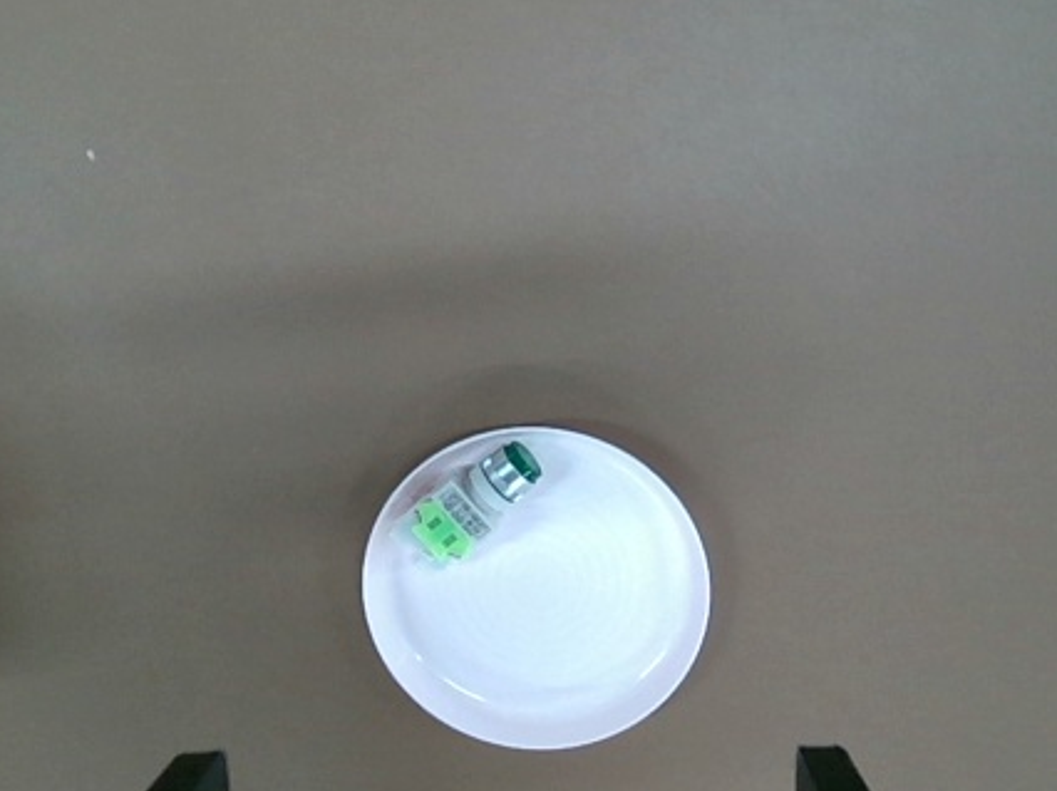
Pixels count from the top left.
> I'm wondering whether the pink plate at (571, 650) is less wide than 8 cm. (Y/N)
N
